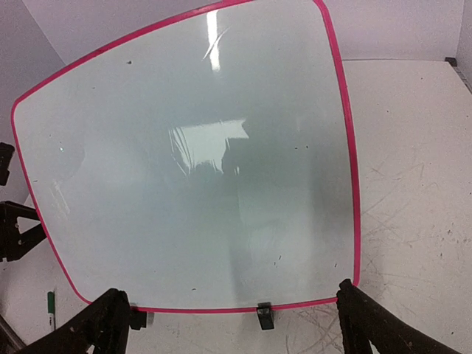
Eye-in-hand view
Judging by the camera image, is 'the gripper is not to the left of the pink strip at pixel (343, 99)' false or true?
false
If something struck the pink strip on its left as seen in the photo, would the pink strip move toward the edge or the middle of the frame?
the edge
